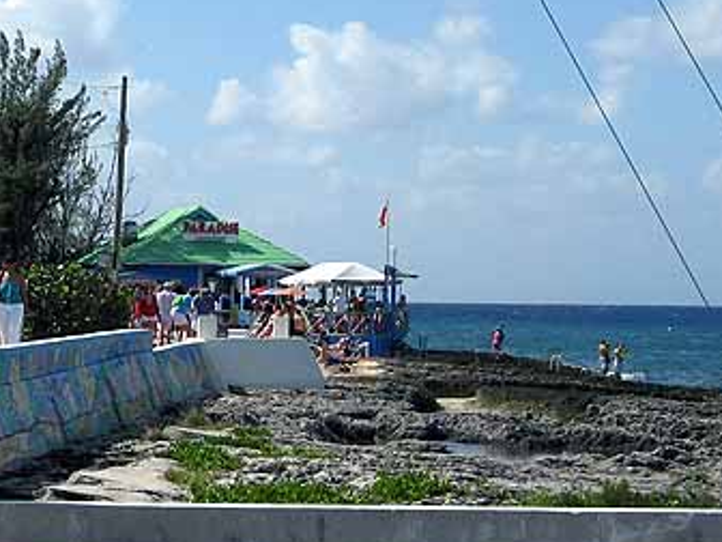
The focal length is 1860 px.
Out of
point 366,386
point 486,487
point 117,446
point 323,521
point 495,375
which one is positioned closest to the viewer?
point 323,521

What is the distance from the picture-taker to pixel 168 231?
2433 inches

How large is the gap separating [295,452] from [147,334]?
25.1 feet

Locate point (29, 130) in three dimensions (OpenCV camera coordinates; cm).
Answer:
(-894, -378, 4963)

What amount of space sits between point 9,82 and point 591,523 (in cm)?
4004

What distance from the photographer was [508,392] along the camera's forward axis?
47269 mm

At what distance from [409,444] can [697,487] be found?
6.66 meters

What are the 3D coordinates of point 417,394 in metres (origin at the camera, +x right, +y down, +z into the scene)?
(1.21, 2.65, 40.54)

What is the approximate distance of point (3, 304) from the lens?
2596 cm

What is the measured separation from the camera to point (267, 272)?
60038 millimetres

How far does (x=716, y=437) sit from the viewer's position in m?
34.0

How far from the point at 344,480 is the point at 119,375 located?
8229 millimetres

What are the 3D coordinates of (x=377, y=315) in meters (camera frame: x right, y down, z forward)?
(0.53, 1.47, 62.90)

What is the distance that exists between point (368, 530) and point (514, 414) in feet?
91.9

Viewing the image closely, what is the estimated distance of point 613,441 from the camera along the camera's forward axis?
98.9 feet

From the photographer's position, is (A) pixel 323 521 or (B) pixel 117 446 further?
(B) pixel 117 446

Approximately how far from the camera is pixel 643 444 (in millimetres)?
30053

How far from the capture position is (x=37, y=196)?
163ft

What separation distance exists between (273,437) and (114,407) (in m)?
2.24

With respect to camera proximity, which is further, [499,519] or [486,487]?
[486,487]

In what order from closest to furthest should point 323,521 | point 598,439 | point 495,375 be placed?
point 323,521, point 598,439, point 495,375

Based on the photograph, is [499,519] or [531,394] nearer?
[499,519]

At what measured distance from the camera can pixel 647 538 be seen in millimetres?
12274
